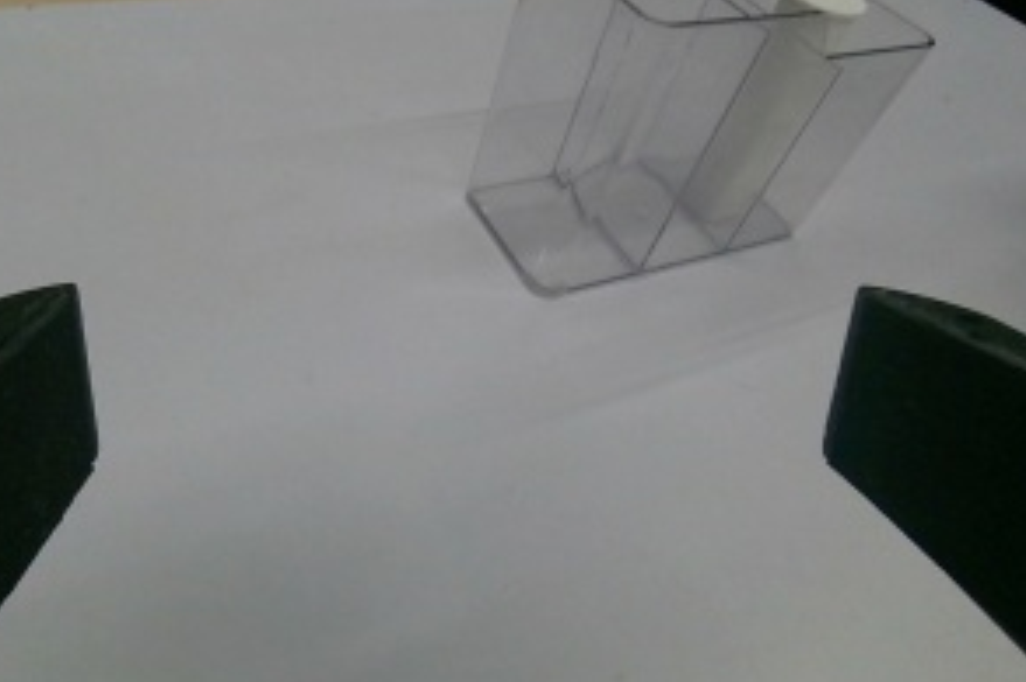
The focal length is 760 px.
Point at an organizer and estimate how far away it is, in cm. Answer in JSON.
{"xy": [705, 68], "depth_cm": 20.4}
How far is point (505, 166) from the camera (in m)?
0.262
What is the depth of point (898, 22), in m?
0.251
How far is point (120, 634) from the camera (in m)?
0.169
